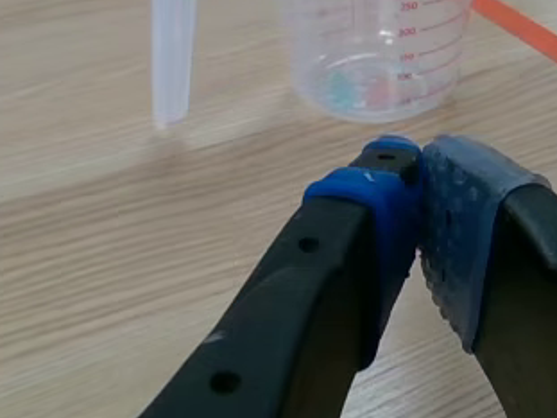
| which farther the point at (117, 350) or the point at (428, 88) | the point at (428, 88) |
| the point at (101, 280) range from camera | 236 mm |
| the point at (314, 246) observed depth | 105 mm |
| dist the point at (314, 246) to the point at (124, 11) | 333 mm |
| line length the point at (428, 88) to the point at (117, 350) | 158 mm |
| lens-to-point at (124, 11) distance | 403 mm |
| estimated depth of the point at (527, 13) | 368 mm |
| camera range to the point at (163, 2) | 269 mm |
